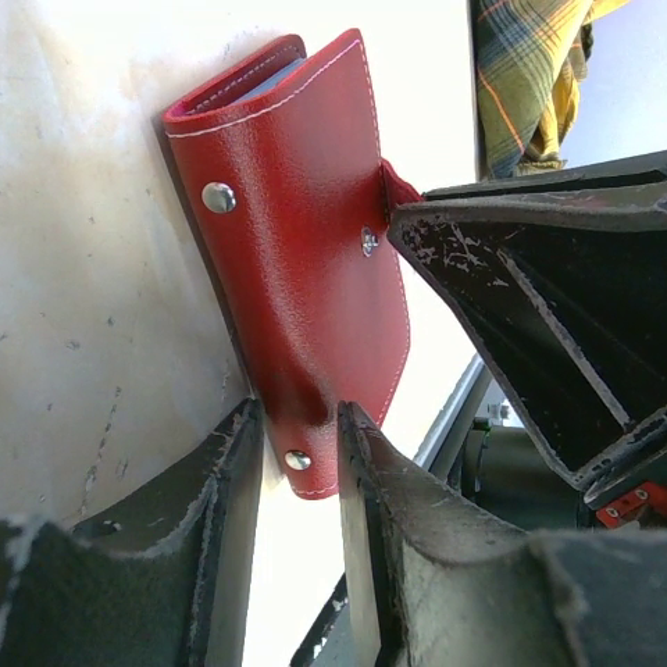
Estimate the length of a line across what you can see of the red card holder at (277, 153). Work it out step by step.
Actual span ≈ 10.9 cm
Edge pixels: (253, 54), (378, 422)
Span in the image = sqrt((378 - 253)^2 + (422 - 54)^2) = 389 px
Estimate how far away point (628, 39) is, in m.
0.492
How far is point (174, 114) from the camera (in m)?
0.116
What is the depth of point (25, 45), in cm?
9.2
